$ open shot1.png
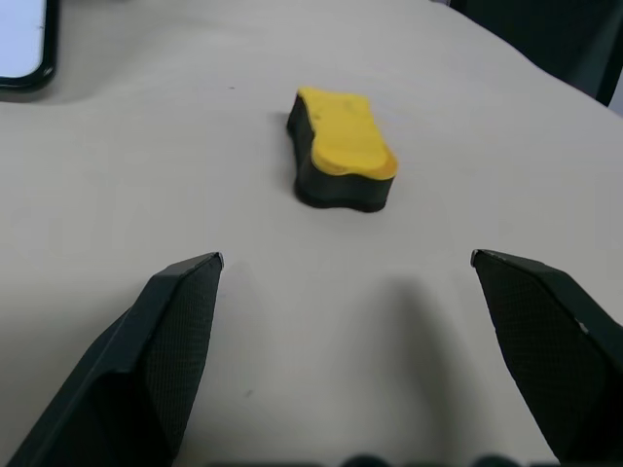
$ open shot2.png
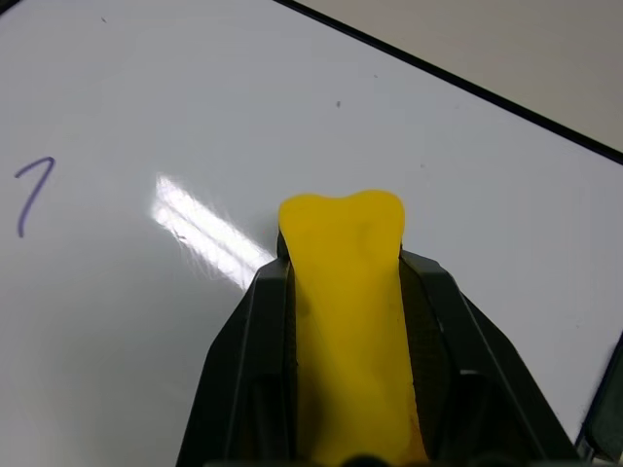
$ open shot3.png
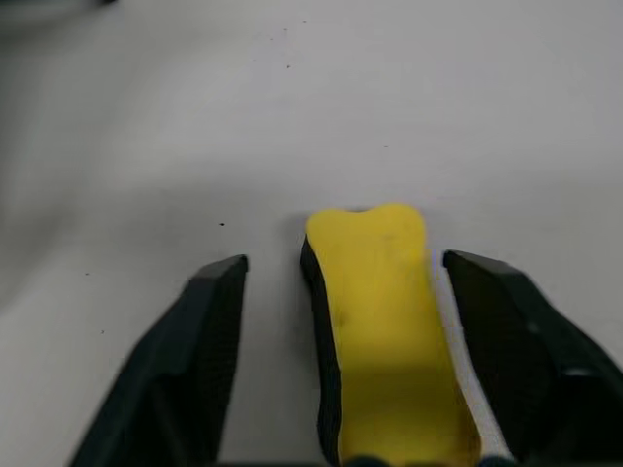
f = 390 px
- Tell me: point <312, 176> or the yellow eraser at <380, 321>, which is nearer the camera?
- The yellow eraser at <380, 321>.
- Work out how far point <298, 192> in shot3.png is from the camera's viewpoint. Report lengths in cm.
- About 14.2 cm.
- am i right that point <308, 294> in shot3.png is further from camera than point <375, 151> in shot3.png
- No.
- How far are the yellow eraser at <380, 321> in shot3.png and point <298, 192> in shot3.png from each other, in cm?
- About 6.0 cm.
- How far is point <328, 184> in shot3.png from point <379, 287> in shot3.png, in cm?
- About 5.2 cm.
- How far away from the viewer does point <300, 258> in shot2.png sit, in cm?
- About 9.4 cm.
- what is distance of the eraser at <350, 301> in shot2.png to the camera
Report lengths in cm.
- About 8.8 cm.
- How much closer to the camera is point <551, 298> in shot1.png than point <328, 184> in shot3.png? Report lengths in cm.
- 7.4 cm.
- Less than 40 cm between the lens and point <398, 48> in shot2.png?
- Yes.
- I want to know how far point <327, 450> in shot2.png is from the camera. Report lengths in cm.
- About 7.6 cm.
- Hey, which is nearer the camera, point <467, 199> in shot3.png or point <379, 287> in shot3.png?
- Point <379, 287> in shot3.png.
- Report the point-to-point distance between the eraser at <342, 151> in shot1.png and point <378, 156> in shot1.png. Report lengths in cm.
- About 1.5 cm.
